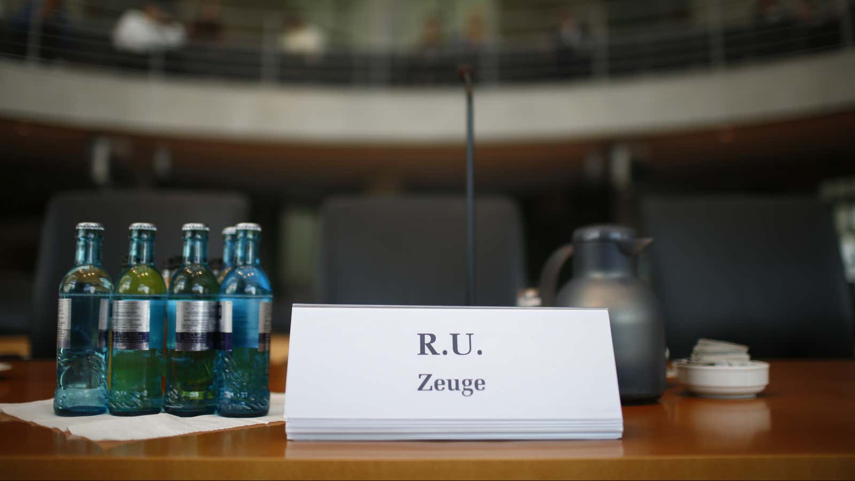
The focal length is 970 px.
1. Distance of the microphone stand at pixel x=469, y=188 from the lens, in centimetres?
It's roughly 122.0 centimetres from the lens.
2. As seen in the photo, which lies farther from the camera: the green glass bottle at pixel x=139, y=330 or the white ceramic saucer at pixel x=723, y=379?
Probably the white ceramic saucer.
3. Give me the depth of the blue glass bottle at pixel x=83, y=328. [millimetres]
Estimated at 1000 millimetres.
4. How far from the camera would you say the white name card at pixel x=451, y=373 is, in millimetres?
I'd estimate 902 millimetres.
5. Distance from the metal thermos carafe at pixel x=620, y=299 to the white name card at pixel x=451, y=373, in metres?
Estimated: 0.254 metres.
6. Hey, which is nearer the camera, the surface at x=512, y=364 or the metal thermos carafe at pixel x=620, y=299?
The surface at x=512, y=364 is closer to the camera.
